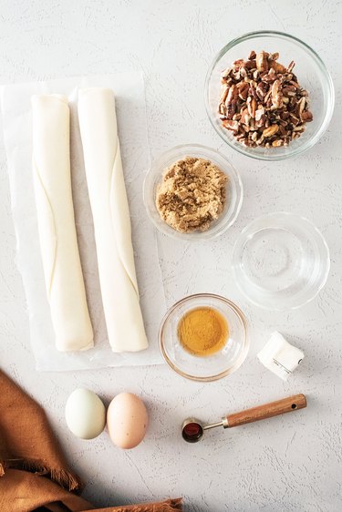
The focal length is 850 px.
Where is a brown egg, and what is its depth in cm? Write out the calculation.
Location: (127, 420)
Opposite edges: (126, 393), (127, 448)
Size in pixels = sqrt((127 - 126)^2 + (448 - 393)^2) = 55 px
Real size ≈ 5.4 cm
Distance = focal length * real size / size in pixels = 850 * 5.4 / 55 = 83.5 cm
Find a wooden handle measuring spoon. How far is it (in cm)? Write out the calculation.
Location: (243, 416)
Opposite edges: (181, 434), (305, 400)
Size in pixels = sqrt((305 - 181)^2 + (434 - 400)^2) = 129 px
Real size ≈ 12.6 cm
Distance = focal length * real size / size in pixels = 850 * 12.6 / 129 = 83.0 cm
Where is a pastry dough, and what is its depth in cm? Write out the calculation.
Location: (111, 219)
Opposite edges: (93, 87), (128, 350)
Size in pixels = sqrt((128 - 93)^2 + (350 - 87)^2) = 265 px
Real size ≈ 25.8 cm
Distance = focal length * real size / size in pixels = 850 * 25.8 / 265 = 82.8 cm
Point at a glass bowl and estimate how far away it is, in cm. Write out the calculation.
Location: (305, 78)
Opposite edges: (222, 48), (326, 127)
Size in pixels = sqrt((326 - 222)^2 + (127 - 48)^2) = 131 px
Real size ≈ 12.6 cm
Distance = focal length * real size / size in pixels = 850 * 12.6 / 131 = 81.8 cm
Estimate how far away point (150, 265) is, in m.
0.846
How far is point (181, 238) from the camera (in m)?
0.829
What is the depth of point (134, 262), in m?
0.843
